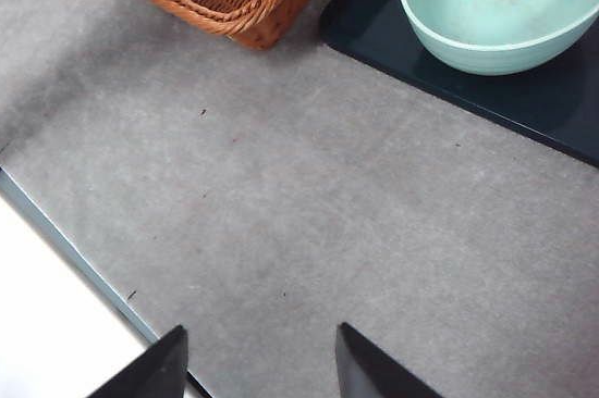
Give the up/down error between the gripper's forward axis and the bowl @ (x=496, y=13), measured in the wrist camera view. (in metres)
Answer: 0.084 up
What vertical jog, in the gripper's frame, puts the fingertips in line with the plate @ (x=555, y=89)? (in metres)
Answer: 0.039 up
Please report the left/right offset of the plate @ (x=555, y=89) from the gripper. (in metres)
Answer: 0.185 right
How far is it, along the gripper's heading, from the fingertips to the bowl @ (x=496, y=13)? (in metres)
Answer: 0.263
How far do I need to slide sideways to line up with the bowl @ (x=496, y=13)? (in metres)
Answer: 0.162 right
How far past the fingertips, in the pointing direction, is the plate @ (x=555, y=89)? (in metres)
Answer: 0.214
